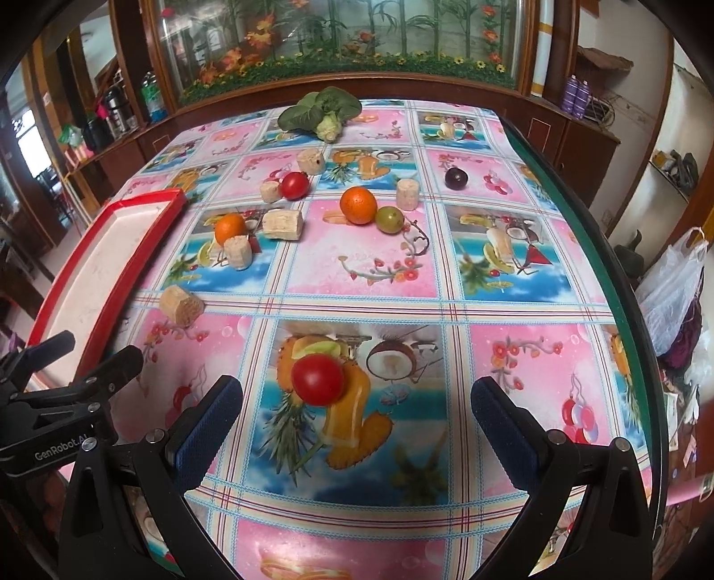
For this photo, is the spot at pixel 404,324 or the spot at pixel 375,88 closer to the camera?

spot at pixel 404,324

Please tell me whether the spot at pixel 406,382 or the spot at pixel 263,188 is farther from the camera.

spot at pixel 263,188

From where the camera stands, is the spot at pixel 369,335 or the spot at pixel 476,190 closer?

spot at pixel 369,335

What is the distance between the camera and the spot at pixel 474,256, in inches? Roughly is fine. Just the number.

9

